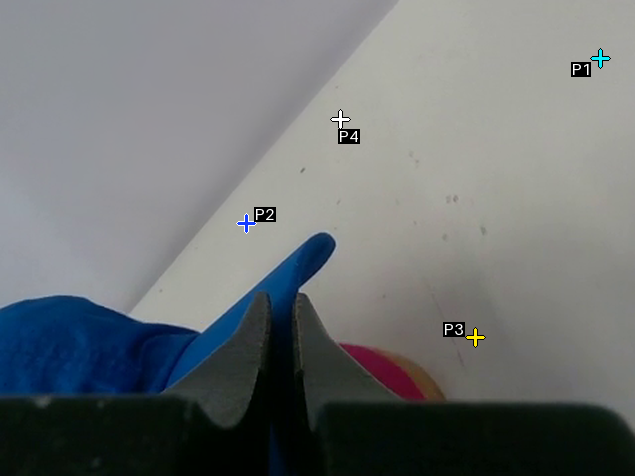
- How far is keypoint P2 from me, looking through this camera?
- roughly 0.578 m
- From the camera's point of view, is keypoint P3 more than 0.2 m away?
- yes
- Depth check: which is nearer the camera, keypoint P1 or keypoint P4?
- keypoint P1
